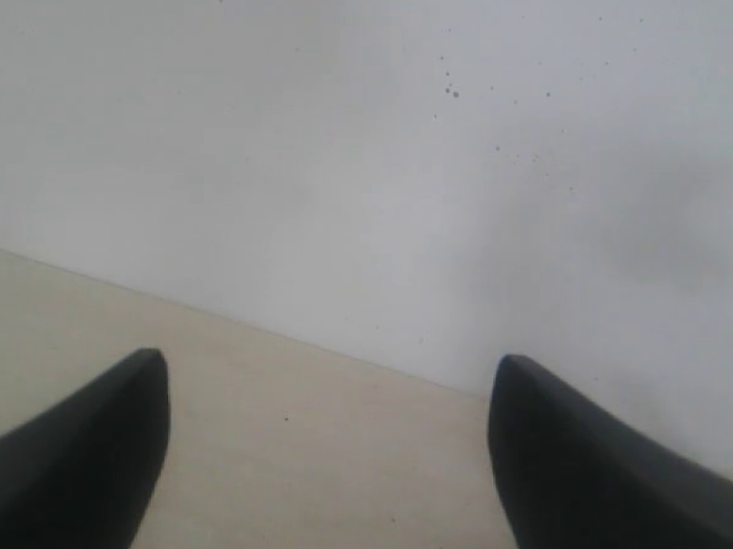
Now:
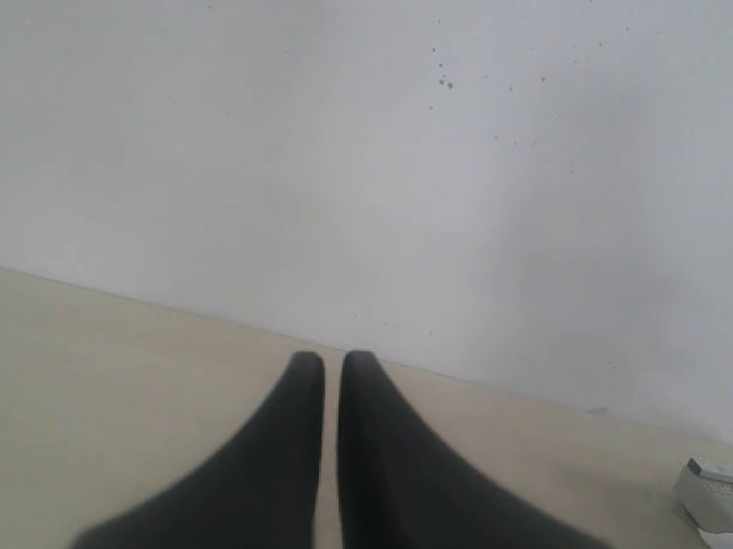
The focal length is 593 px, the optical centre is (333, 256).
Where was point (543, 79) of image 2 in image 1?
[548, 94]
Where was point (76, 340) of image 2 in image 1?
[67, 326]
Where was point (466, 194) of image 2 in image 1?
[465, 204]
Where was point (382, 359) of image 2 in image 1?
[374, 362]
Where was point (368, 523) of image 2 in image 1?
on the gripper
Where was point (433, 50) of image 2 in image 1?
[441, 58]
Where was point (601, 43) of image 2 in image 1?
[607, 62]
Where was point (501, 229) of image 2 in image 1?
[497, 240]
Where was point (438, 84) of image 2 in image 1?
[443, 93]
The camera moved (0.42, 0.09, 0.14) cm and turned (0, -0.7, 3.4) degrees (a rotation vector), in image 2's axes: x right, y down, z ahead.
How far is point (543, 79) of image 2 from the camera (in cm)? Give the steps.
In image 1: (548, 94)
Lens distortion: small
Corrected for the turn = (548, 94) rotated by (0, 0.7, -3.4) degrees = (546, 81)
Parallax in x = 546 - 543 = 3 px, too small to triangulate
Estimated depth ≈ 61.1 cm
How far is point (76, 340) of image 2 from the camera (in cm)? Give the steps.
In image 1: (67, 326)
Lens distortion: small
Corrected for the turn = (67, 326) rotated by (0, 0.7, -3.4) degrees = (80, 341)
Parallax in x = 80 - 76 = 4 px, too small to triangulate
Estimated depth ≈ 59.0 cm
